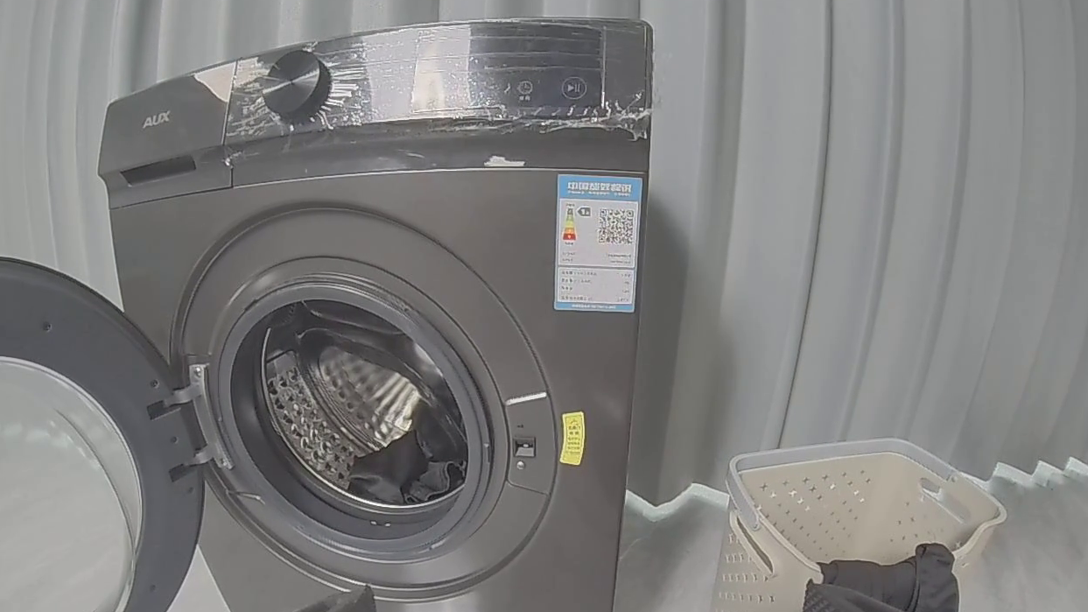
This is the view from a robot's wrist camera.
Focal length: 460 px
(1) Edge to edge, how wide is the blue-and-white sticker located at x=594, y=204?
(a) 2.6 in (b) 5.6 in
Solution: a
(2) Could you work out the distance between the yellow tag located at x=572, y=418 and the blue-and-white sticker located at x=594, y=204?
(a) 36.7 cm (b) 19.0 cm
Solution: b
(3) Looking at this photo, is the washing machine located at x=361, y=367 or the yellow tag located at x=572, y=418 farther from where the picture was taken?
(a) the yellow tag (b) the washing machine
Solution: b
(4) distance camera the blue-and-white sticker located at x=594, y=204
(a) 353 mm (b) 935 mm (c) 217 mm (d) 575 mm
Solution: a
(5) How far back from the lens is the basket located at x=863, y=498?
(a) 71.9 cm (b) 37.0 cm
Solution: a
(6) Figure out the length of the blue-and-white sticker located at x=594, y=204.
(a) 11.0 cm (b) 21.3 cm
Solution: a
